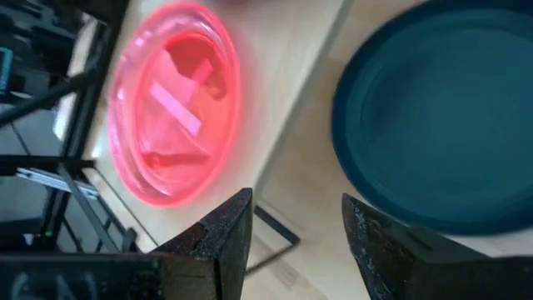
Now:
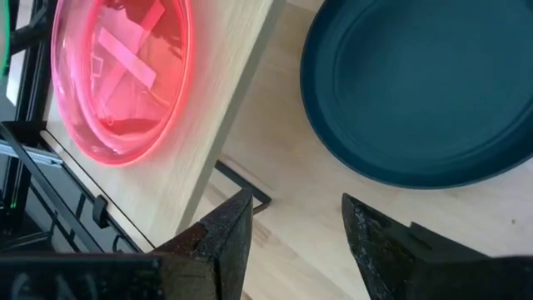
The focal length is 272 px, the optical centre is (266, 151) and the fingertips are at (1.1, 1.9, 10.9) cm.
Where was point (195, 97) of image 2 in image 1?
[239, 145]
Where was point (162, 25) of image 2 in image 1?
[210, 81]
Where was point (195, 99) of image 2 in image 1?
[239, 147]
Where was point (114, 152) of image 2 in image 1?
[159, 193]
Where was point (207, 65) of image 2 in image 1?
[251, 116]
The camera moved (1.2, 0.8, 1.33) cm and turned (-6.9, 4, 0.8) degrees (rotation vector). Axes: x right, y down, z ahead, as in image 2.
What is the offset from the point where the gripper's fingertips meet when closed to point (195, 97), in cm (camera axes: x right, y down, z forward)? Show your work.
Same point in image 1: (239, 145)
Lens distortion: small
With the camera's turn undone = (239, 145) rotated by (6.9, -4, -0.8) degrees = (219, 112)
Shift in x = 219 − 195 = 24 px
Pixels from centre = 219 − 266 = -47 px
Depth = (focal length × move right − pixels from centre × move ahead) ÷ shift = (272 × 1.2 − (-47) × 1.33) ÷ 24 = (326.4 − (-62.51)) ÷ 24 = 388.91 ÷ 24 = 16.2 cm
Right of the camera = (x − centre x) × depth ÷ focal length = (195 − 266) × 16.2 ÷ 272 = -4.2 cm
Down from the camera = (y − centre y) × depth ÷ focal length = (97 − 151) × 16.2 ÷ 272 = -3.2 cm
Offset = (right, down, depth) − fingertips = (-4.2, -3.2, 16.2) − (1.1, 1.9, 10.9) = (-5.3, -5.1, 5.3) cm
If I closed now, would that point be between the fingertips? no
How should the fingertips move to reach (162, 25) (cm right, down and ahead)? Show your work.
Same point in image 1: (210, 81)
Lens distortion: small
With the camera's turn undone = (210, 81) rotated by (6.9, -4, -0.8) degrees = (186, 44)
Shift in x = 186 − 162 = 24 px
Pixels from centre = 186 − 266 = -80 px
Depth = (focal length × move right − pixels from centre × move ahead) ÷ shift = (272 × 1.2 − (-80) × 1.33) ÷ 24 = (326.4 − (-106.4)) ÷ 24 = 432.8 ÷ 24 = 18.0 cm
Right of the camera = (x − centre x) × depth ÷ focal length = (162 − 266) × 18.0 ÷ 272 = -6.9 cm
Down from the camera = (y − centre y) × depth ÷ focal length = (25 − 151) × 18.0 ÷ 272 = -8.3 cm
Offset = (right, down, depth) − fingertips = (-6.9, -8.3, 18.0) − (1.1, 1.9, 10.9) = (-8.0, -10.2, 7.1) cm
If I closed now, would that point be between the fingertips? no
